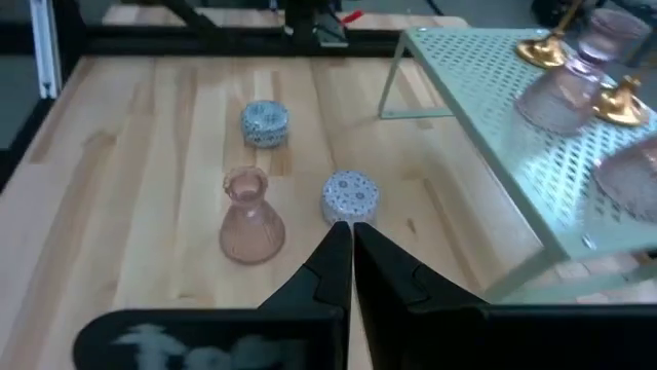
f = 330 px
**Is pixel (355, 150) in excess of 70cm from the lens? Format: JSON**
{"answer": false}

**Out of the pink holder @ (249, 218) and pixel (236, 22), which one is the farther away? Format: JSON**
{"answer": "pixel (236, 22)"}

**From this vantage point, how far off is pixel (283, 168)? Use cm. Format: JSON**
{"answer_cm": 42.7}

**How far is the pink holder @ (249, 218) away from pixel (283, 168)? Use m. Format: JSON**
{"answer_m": 0.114}

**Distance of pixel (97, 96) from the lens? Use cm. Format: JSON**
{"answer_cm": 48.1}

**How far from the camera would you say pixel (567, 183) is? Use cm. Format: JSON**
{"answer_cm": 26.2}

